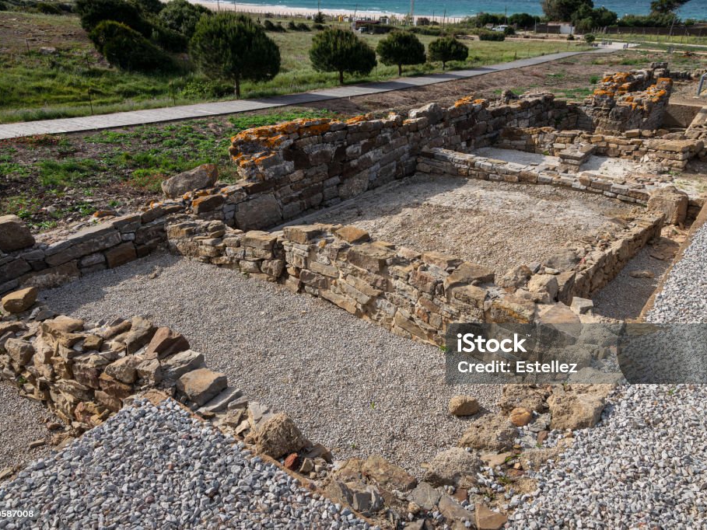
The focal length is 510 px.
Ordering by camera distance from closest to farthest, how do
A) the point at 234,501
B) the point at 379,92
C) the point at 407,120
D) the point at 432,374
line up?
the point at 234,501
the point at 432,374
the point at 407,120
the point at 379,92

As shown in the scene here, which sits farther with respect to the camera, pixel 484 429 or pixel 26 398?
pixel 26 398

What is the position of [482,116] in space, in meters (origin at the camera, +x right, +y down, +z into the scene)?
(4.20, -4.81, 16.53)

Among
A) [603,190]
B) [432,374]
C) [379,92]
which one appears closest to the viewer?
[432,374]

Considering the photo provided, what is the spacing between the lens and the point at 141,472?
13.9ft

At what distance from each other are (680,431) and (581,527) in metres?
1.46

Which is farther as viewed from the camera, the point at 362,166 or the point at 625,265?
the point at 362,166

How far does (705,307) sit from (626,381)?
2056mm

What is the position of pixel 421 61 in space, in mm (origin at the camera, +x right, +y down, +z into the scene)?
(4490, -13521, 33822)

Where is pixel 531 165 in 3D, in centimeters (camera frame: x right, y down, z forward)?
(481, -268, 1370)

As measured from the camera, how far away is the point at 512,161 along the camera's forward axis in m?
15.1

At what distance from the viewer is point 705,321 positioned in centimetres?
601

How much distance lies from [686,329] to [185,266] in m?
7.72

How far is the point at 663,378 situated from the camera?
5.19m

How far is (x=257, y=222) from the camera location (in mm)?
11165

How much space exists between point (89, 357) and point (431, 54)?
3735cm

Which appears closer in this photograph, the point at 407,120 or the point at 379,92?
the point at 407,120

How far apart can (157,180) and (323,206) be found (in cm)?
432

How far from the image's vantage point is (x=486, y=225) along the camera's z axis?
1064 centimetres

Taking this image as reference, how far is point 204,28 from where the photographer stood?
23512 millimetres

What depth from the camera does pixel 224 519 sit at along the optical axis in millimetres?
3777

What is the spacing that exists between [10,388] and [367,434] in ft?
15.5

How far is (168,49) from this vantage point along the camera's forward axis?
34613 mm
